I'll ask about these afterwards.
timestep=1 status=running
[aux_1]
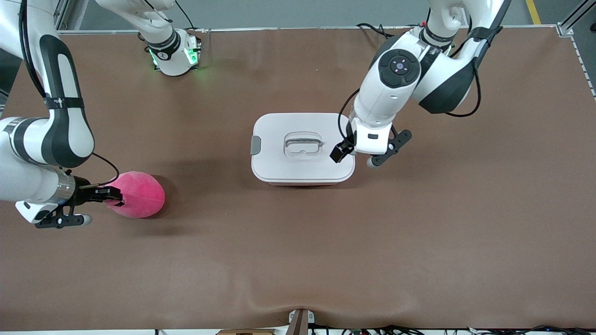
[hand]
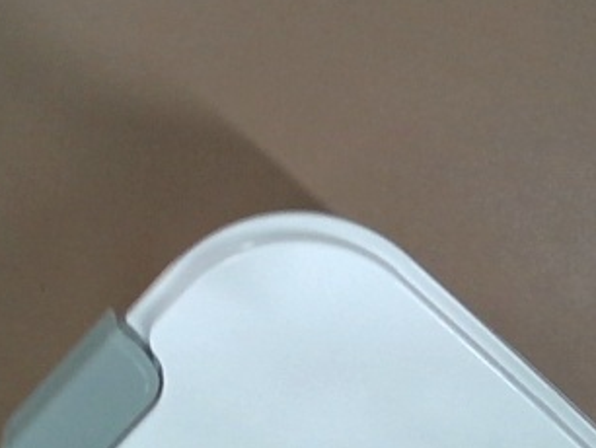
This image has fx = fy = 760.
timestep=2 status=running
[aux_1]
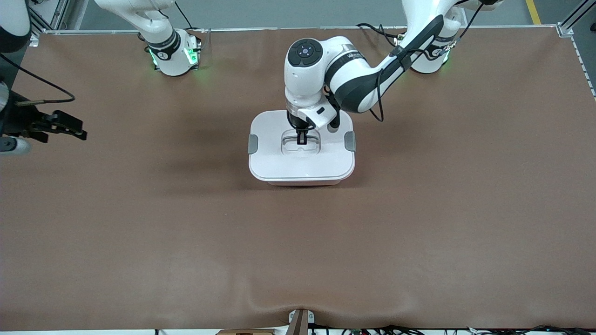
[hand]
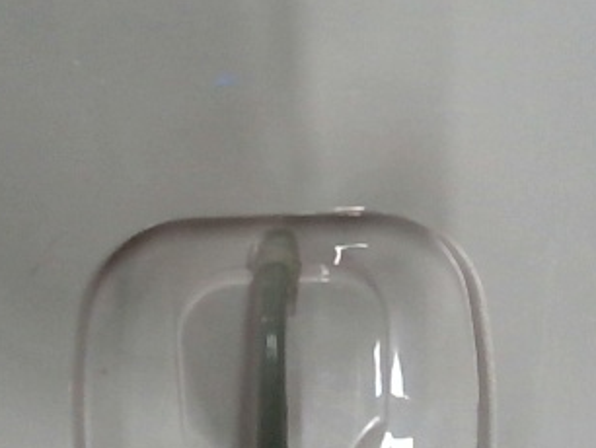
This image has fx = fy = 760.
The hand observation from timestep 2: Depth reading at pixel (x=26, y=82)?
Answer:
About 0.188 meters
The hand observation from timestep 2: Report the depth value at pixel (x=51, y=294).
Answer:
About 0.193 meters
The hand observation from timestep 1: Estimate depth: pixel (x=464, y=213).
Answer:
About 0.422 meters
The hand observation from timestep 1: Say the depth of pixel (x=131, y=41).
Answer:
About 0.400 meters
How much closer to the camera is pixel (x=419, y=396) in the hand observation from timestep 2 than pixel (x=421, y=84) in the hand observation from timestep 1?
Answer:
0.210 meters
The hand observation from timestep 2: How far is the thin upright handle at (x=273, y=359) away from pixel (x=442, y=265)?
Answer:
About 0.051 meters
